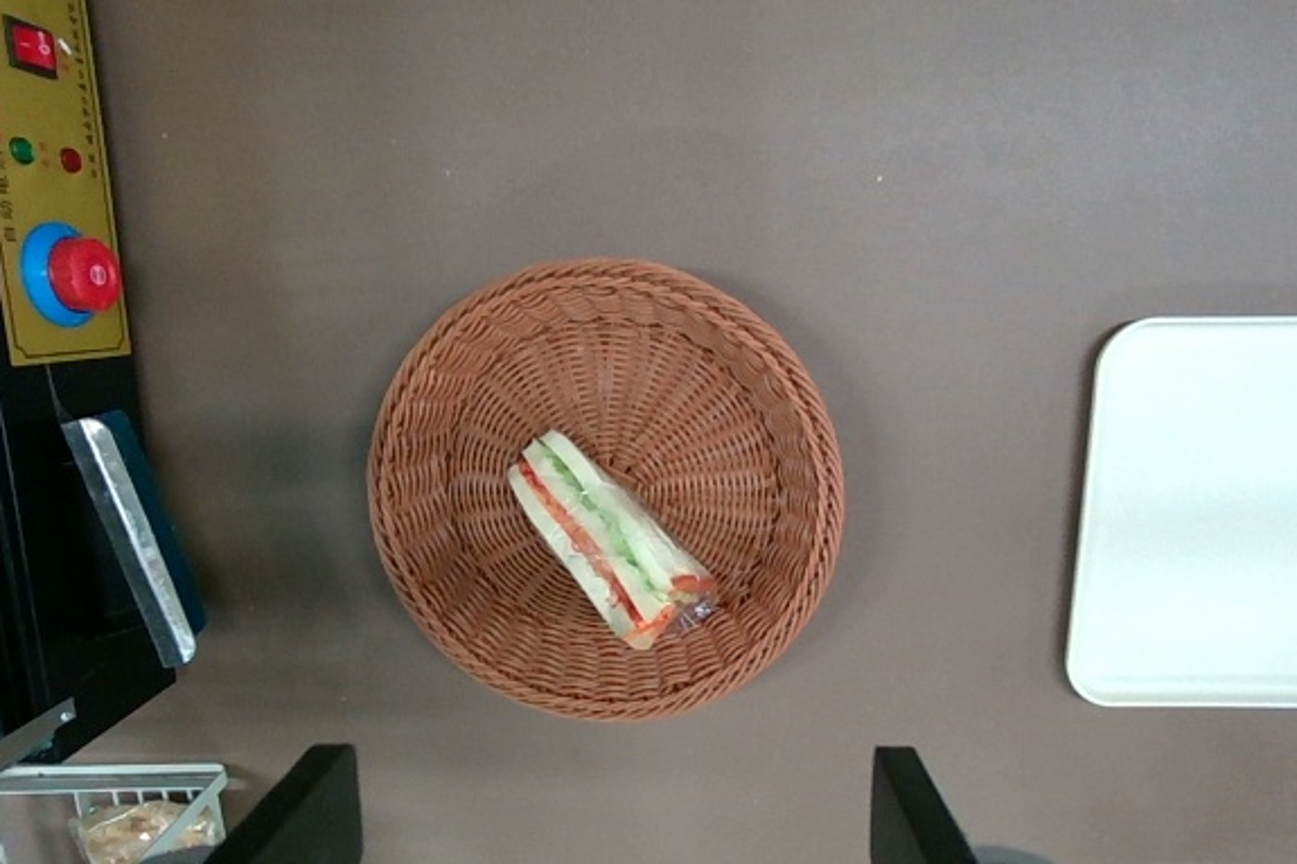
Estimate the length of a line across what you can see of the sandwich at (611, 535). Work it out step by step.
Actual size ~ 5.7 cm
Opposite edges: (573, 575), (641, 506)
Size in pixels = sqrt((641 - 573)**2 + (575 - 506)**2) = 97 px
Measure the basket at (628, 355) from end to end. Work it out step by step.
Actual size ~ 28.9 cm
Opposite edges: (371, 489), (842, 489)
Size in pixels = 842 - 371 = 471 px
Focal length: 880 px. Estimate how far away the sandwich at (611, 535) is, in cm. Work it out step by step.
Depth = focal length * actual size / size in pixels = 880 * 5.7 / 97 = 51.7 cm
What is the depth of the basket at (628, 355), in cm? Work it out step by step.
Depth = focal length * actual size / size in pixels = 880 * 28.9 / 471 = 54.0 cm
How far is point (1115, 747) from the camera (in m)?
0.620
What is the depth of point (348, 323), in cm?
57.2
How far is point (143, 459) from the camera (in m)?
0.544
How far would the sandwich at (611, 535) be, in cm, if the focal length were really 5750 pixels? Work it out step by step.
Depth = focal length * actual size / size in pixels = 5750 * 5.7 / 97 = 337.9 cm
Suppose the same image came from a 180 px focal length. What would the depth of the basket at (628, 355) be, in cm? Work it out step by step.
Depth = focal length * actual size / size in pixels = 180 * 28.9 / 471 = 11.0 cm
